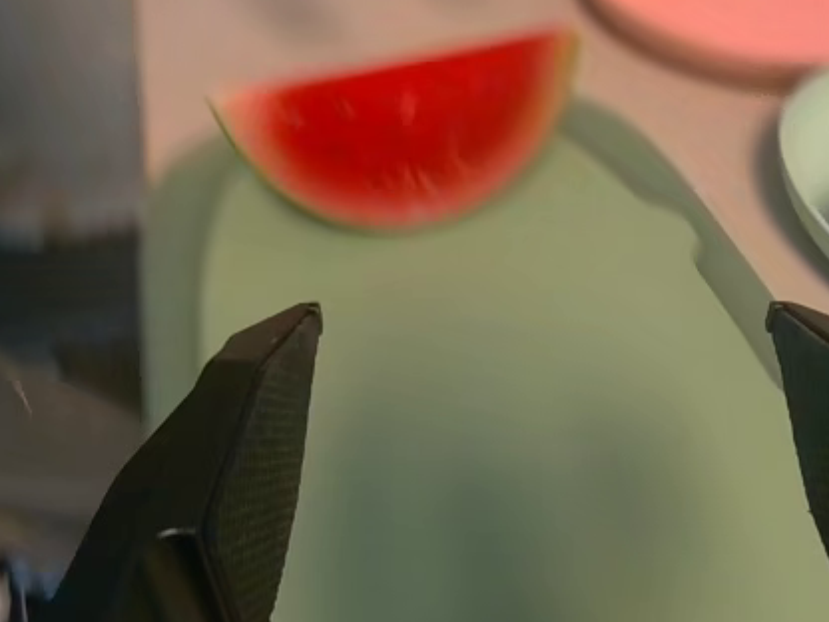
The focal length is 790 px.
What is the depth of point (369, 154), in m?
0.282
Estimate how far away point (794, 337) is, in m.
0.121
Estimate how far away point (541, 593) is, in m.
0.206
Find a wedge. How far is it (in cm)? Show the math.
Location: (403, 126)
Edge pixels: (260, 172), (559, 111)
Size in the image = √((559 − 260)² + (172 − 111)²) = 305 px
Physical size ≈ 11.3 cm
Depth = focal length × physical size / size in the image = 790 × 11.3 / 305 = 29.3 cm
